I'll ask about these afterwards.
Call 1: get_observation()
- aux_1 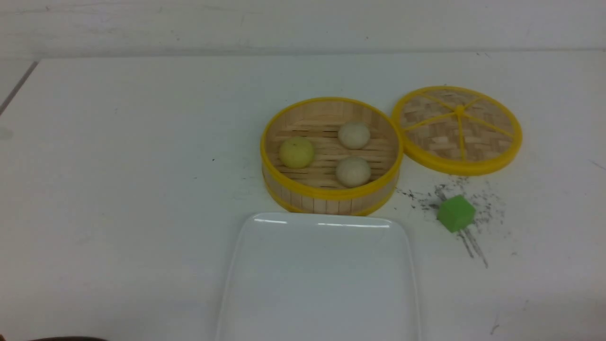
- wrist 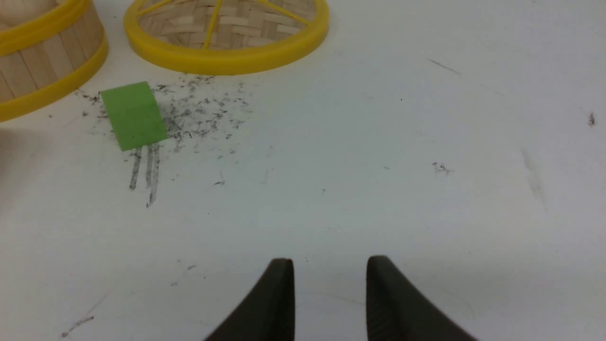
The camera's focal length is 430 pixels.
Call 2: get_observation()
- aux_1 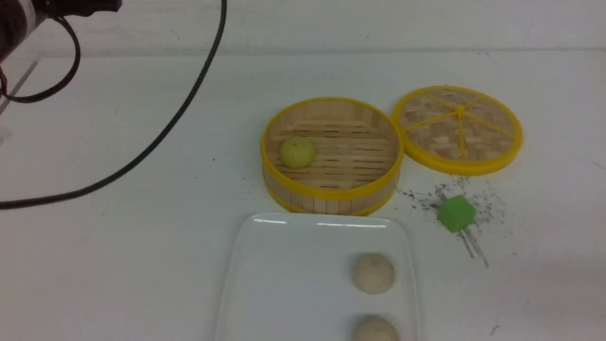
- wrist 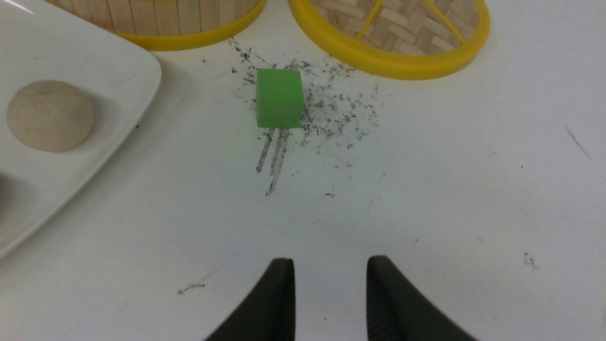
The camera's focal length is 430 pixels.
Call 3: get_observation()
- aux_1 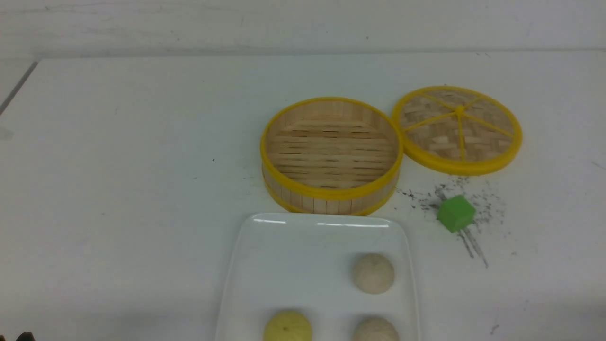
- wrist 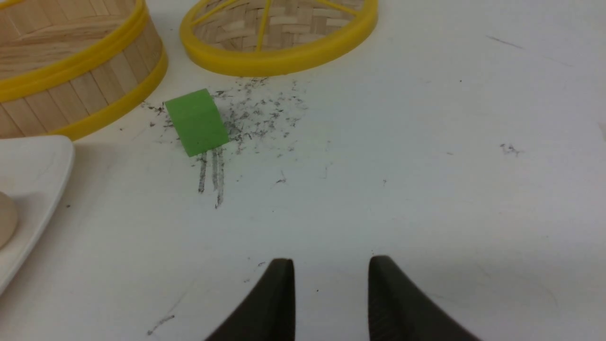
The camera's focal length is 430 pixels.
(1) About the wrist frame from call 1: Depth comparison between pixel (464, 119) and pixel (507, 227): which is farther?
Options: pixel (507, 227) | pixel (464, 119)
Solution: pixel (464, 119)
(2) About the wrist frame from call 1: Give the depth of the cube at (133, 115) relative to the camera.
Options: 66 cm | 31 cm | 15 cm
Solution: 31 cm
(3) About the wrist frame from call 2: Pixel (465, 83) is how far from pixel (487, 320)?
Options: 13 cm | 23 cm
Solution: 23 cm
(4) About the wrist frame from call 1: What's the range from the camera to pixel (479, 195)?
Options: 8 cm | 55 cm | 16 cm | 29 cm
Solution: 29 cm
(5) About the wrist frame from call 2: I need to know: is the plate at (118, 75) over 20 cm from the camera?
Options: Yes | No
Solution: Yes
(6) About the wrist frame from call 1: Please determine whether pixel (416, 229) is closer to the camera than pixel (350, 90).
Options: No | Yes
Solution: Yes
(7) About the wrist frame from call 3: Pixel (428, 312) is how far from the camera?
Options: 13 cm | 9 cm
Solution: 9 cm
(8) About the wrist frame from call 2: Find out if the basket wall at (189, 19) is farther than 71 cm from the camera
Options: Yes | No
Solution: No
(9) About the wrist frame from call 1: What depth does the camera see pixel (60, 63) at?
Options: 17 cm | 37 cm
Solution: 37 cm
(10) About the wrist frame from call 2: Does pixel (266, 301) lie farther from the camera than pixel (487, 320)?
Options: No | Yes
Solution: No
